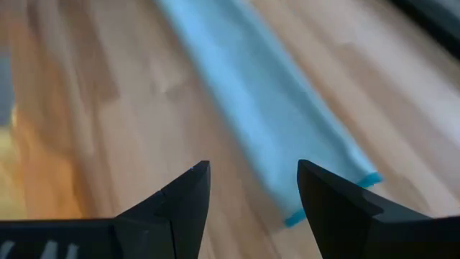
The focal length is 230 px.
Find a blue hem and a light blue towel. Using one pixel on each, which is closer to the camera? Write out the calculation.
Blue hem: pixel (372, 178), depth ≈ 20.2 cm
Light blue towel: pixel (286, 126), depth ≈ 23.1 cm
Depths: 20.2 < 23.1
Answer: blue hem
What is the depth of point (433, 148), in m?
0.21
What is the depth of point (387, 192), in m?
0.20
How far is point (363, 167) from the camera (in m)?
0.21
